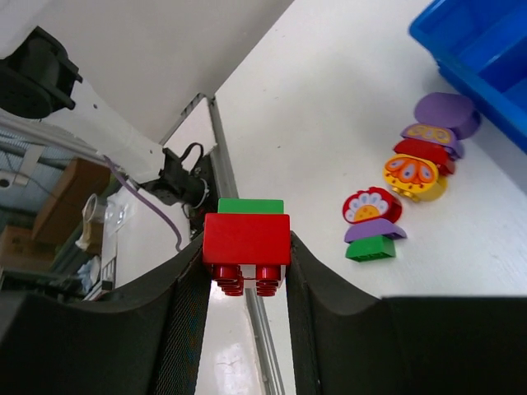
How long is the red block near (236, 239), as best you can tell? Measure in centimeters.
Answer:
around 3.2 centimeters
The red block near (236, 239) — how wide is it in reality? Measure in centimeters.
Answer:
The red block near (236, 239): about 1.9 centimeters.
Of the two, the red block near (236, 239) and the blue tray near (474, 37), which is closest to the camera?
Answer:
It's the red block.
